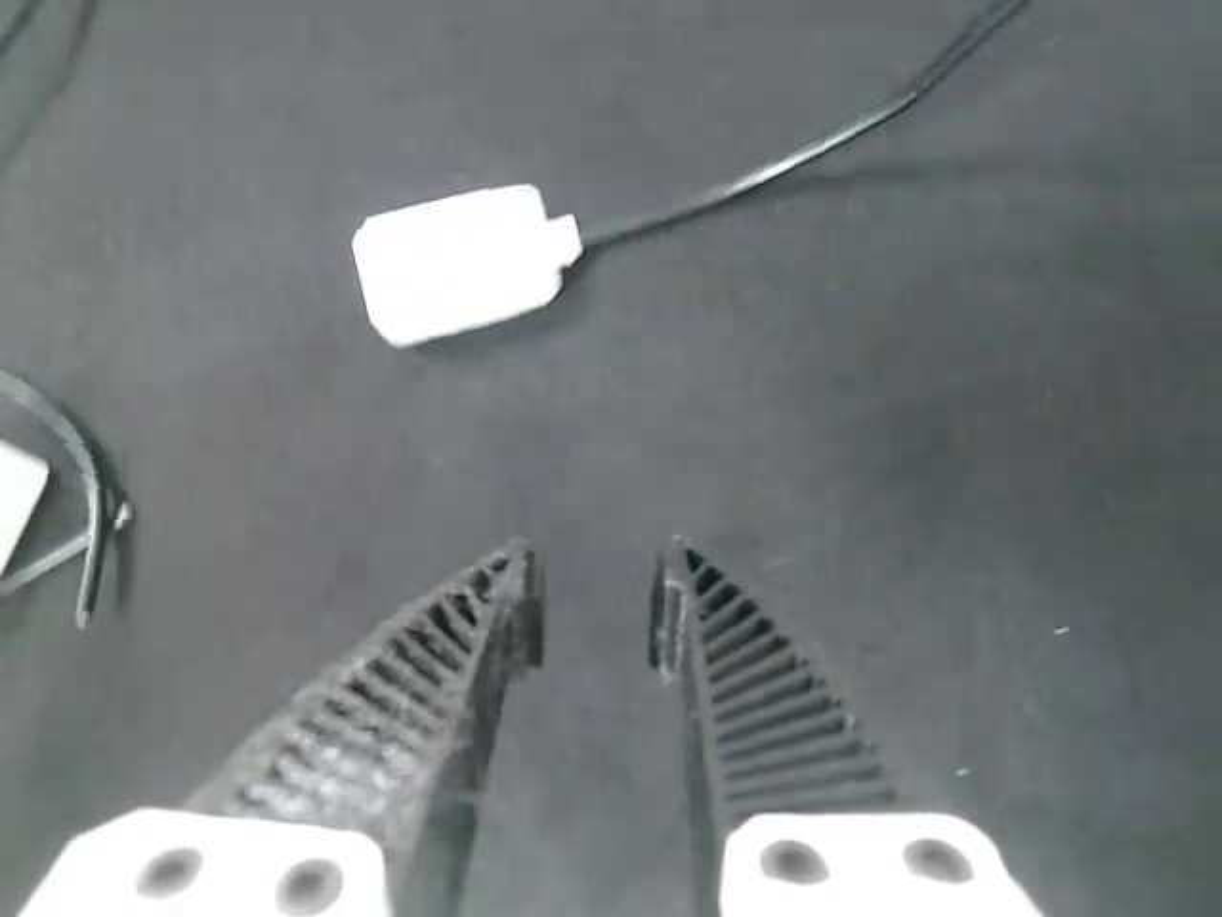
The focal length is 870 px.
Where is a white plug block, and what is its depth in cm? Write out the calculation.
Location: (464, 262)
Edges: (363, 288), (577, 231)
Size in the image = √((577 − 363)² + (288 − 231)²) = 221 px
Physical size ≈ 5.8 cm
Depth = focal length × physical size / size in the image = 870 × 5.8 / 221 = 22.8 cm
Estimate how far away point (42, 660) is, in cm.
25.3
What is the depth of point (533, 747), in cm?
22.4
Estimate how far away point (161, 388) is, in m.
0.26
